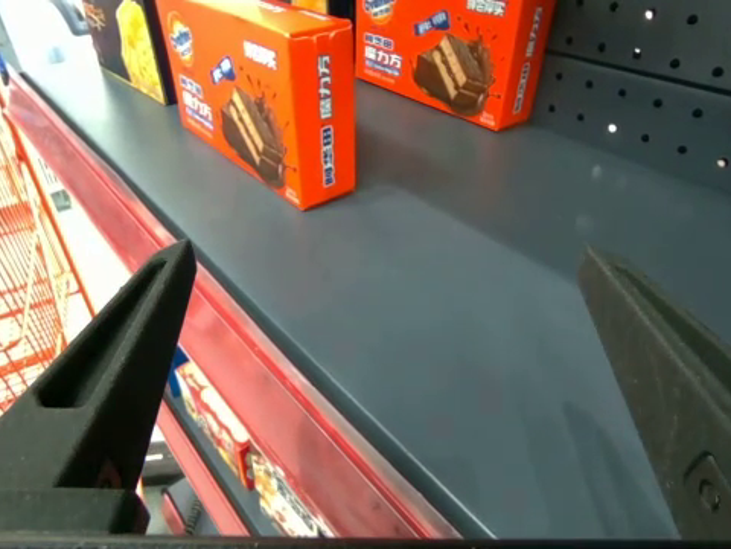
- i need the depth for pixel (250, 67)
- About 30.2 cm.
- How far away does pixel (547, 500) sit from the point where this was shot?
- Approximately 18.9 cm.
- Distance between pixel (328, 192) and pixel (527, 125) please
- Around 20.3 cm.
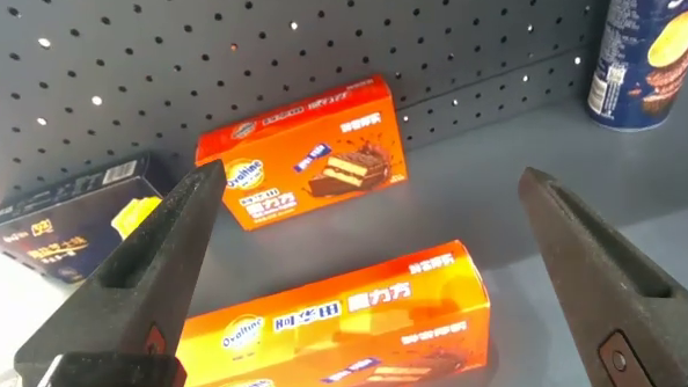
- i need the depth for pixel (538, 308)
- About 27.0 cm.
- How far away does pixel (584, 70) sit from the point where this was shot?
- Approximately 37.9 cm.
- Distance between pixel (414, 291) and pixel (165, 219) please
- Around 13.0 cm.
